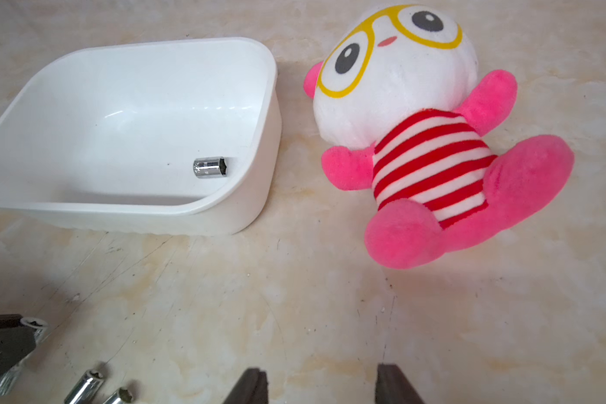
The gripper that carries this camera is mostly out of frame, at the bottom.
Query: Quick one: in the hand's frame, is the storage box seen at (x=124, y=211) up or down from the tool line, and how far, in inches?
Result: You need 0.3 inches up.
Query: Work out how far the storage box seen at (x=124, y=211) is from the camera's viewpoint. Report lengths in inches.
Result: Somewhere near 7.7 inches.
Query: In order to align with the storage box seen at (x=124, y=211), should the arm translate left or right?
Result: left
